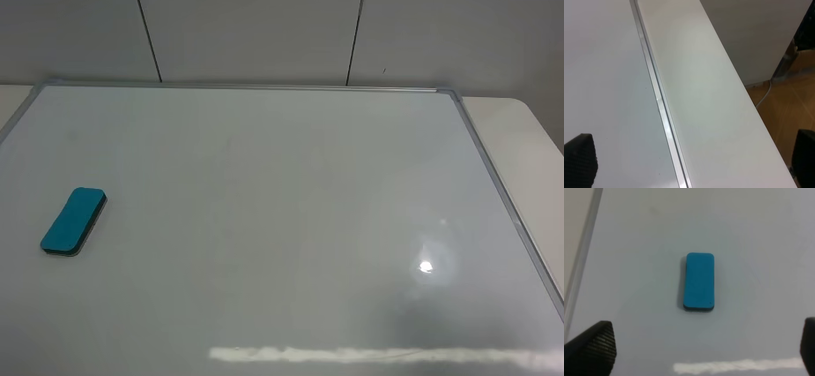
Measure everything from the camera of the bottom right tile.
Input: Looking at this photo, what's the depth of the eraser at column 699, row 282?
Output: 0.373 meters.
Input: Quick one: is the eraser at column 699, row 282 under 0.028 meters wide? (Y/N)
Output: N.
